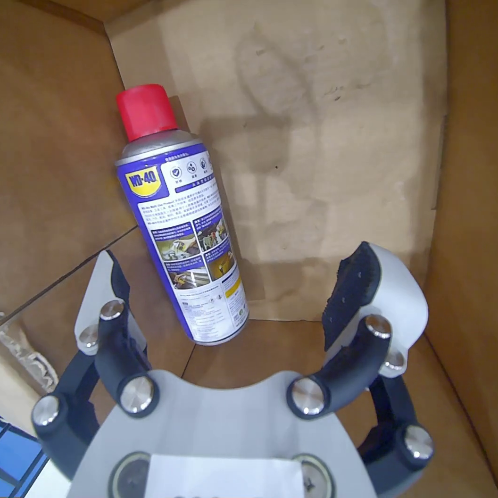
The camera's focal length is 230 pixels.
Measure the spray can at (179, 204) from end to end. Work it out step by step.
Actual size: about 19.2 cm
Endpoints: (131, 88), (234, 336)
Apparent size = sqrt((234 - 131)^2 + (336 - 88)^2) = 269 px
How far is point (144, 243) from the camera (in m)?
0.178
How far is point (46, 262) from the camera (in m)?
0.107
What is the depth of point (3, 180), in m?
0.091
